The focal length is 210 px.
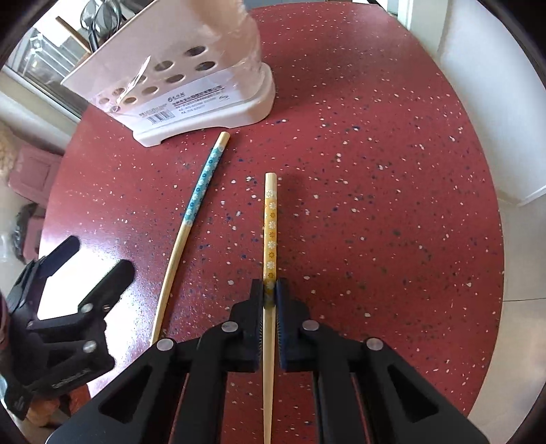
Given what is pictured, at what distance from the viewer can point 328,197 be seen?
117 millimetres

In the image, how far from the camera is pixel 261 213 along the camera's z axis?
0.126 m

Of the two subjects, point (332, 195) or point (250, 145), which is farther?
point (250, 145)

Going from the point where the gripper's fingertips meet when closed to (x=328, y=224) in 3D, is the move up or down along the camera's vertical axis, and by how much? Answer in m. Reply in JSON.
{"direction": "up", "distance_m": 0.041}

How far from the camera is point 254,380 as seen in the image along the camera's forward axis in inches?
4.21

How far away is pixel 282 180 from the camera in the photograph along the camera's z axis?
127mm

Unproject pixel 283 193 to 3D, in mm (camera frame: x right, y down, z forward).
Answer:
(9, -24, 125)

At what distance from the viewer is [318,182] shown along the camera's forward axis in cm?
12.1

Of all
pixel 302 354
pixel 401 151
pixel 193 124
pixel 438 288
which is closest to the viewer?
pixel 302 354

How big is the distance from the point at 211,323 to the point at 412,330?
0.400 feet

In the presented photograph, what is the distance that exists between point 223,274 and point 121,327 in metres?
0.119

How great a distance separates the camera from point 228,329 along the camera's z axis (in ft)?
0.251

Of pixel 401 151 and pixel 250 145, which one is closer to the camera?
pixel 401 151

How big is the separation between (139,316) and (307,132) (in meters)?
0.187

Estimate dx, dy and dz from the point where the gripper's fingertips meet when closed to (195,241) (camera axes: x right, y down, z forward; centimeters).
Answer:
(-4.9, -3.1, 0.5)

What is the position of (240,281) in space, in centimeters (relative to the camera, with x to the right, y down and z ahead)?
(-1.6, 2.8, 12.1)

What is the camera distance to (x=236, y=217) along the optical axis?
12.9 cm

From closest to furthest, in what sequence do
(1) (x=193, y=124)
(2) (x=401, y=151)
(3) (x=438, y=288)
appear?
(3) (x=438, y=288) < (2) (x=401, y=151) < (1) (x=193, y=124)

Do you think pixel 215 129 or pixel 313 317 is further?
pixel 215 129

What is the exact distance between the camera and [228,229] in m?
0.129

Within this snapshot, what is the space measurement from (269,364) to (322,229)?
0.084 m

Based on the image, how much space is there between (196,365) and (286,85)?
191mm

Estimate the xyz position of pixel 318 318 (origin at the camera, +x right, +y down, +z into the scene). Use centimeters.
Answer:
(2.8, 4.6, 10.6)

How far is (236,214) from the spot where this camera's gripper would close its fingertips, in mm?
52

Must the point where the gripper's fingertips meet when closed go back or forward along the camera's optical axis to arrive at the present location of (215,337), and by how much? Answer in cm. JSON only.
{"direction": "back", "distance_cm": 5.8}

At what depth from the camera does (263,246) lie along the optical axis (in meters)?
0.121

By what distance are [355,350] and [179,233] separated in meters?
0.124
